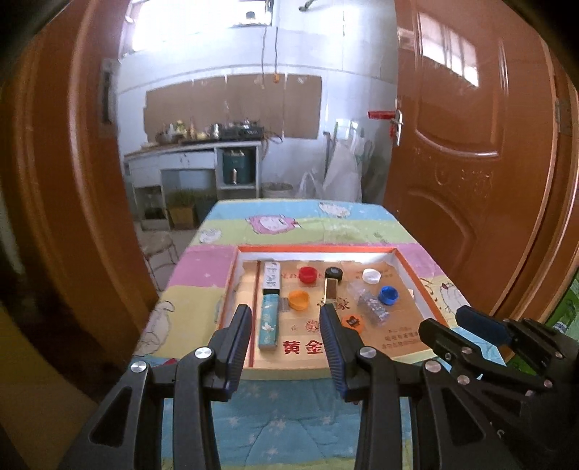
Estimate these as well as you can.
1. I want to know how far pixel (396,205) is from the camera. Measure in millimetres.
988
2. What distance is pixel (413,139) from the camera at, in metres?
0.775
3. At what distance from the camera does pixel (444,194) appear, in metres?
0.637
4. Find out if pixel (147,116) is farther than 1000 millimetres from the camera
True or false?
True.
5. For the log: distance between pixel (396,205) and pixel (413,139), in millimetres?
343
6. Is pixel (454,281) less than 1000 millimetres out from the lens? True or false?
True.
